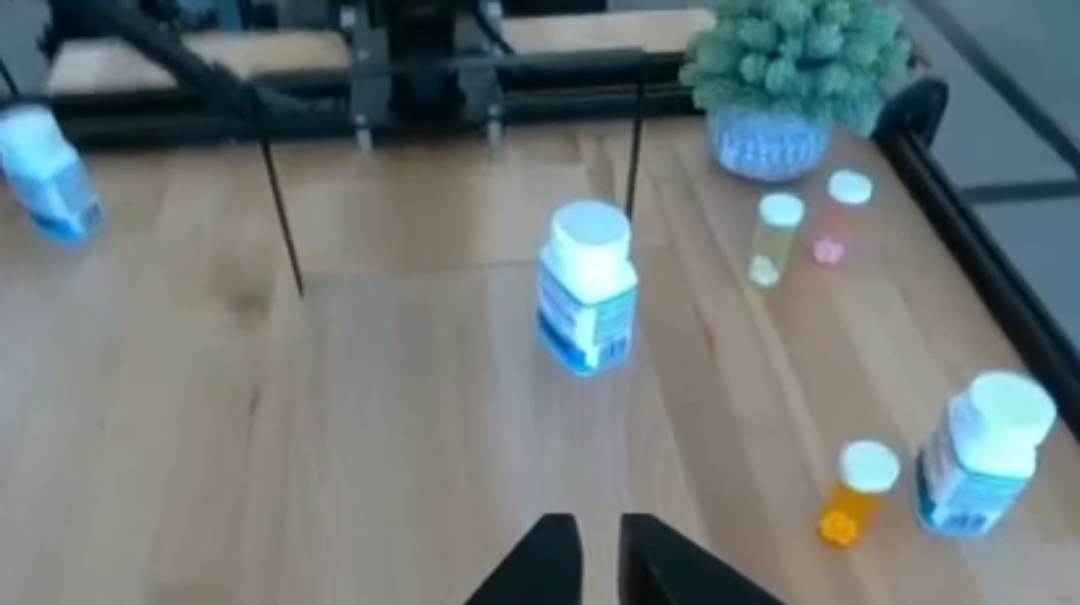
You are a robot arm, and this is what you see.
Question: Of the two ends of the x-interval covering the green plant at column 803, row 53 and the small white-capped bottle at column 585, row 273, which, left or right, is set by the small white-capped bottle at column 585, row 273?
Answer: left

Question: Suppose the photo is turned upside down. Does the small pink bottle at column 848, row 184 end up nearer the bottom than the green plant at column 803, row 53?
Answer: no

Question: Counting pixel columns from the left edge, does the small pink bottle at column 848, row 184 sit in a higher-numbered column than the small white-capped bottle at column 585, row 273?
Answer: yes

